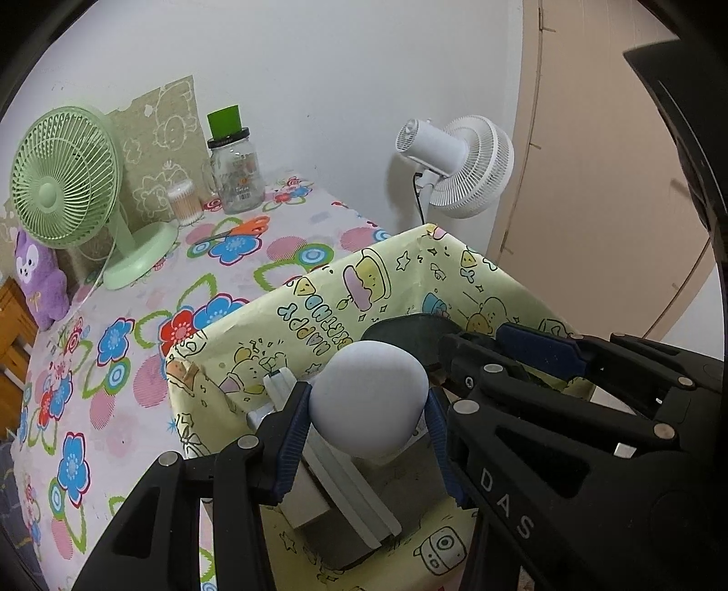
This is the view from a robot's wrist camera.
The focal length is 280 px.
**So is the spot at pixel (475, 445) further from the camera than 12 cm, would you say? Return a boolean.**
False

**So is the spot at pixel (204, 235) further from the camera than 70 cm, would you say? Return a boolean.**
False

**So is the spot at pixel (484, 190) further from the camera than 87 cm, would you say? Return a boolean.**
False

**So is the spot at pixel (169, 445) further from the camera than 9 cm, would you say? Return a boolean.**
True

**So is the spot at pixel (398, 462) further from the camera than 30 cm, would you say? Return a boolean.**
False

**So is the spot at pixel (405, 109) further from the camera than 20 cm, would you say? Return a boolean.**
True

